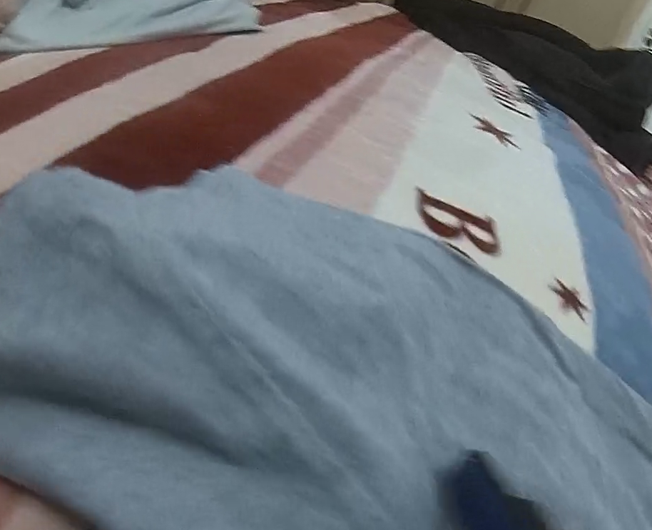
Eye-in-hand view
From where the camera is, is the grey-blue fleece pants at (258, 403) the more distant one compared to the pale blue garment at (130, 11)?
a: Yes
b: No
b
what is distance of point (362, 312) to the camera
a: 7 cm
b: 13 cm
b
For this photo, is point (347, 336) or point (268, 461) closer to the camera?
a: point (347, 336)
b: point (268, 461)
b
What's farther from the viewpoint: point (627, 369) or point (272, 7)?
a: point (272, 7)
b: point (627, 369)
a
Depth comparison between point (253, 320) and point (416, 31): which is farther?
a: point (416, 31)
b: point (253, 320)
a
How far is the grey-blue fleece pants at (258, 403) located from the pale blue garment at (130, 11)?
a: 45 cm
b: 99 cm
c: 478 cm
d: 218 cm
a
